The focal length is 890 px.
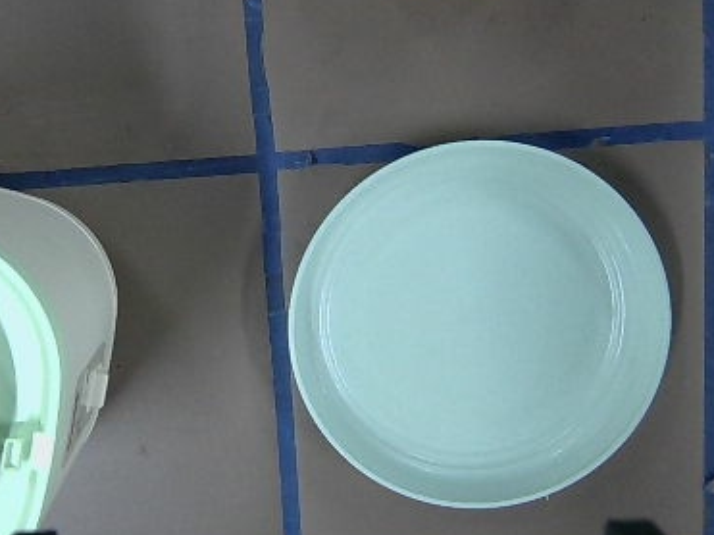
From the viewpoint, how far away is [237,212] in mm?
492

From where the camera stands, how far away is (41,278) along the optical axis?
1.146 feet

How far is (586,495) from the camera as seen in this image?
536 mm

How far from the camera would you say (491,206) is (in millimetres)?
488

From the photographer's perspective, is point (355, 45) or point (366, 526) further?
point (366, 526)

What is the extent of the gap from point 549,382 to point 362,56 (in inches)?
8.16

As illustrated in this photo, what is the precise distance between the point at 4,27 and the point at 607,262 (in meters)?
0.35

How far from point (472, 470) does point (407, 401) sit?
5.4 centimetres

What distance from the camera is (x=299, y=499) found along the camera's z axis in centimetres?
52.8

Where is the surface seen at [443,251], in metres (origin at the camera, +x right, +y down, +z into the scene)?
(0.047, -0.009, 0.493)

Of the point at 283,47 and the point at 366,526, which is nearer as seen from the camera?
the point at 283,47

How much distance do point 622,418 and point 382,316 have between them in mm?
143

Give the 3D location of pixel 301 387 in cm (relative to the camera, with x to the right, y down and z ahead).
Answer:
(-3.1, 6.5, 48.6)

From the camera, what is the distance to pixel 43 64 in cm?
47.0

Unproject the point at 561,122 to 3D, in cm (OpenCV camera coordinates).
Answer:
(11.0, -7.9, 49.1)

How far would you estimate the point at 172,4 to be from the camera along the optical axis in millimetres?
467

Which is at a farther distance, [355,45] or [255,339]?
[255,339]

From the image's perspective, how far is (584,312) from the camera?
0.50 metres

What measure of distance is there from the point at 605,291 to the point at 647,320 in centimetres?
2.7

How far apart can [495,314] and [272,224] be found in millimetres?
133

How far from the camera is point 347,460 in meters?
0.53
